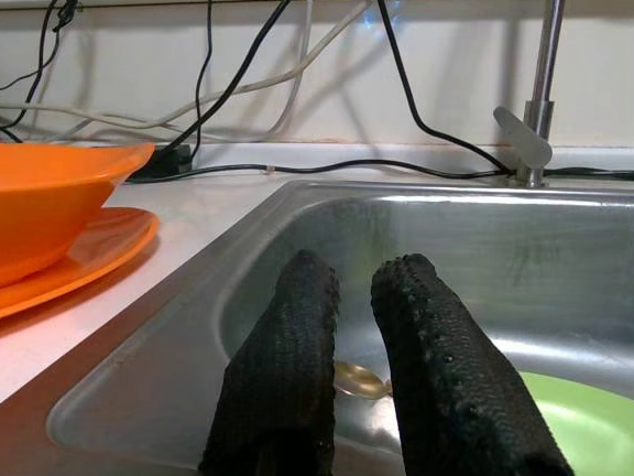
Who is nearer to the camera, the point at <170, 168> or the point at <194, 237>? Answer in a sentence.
Between the point at <170, 168> and the point at <194, 237>, the one closer to the camera is the point at <194, 237>.
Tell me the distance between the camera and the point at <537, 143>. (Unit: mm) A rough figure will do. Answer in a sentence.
The camera is separated from the point at <537, 143> by 427 millimeters.
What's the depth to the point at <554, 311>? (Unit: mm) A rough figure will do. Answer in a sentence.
Measured from the camera, the point at <554, 311> is 456 millimeters away.
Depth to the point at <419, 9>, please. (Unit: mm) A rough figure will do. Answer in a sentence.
The camera sees the point at <419, 9> at a depth of 493 millimeters.
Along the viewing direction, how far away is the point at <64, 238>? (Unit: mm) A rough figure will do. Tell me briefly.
The point at <64, 238> sits 226 millimeters from the camera.
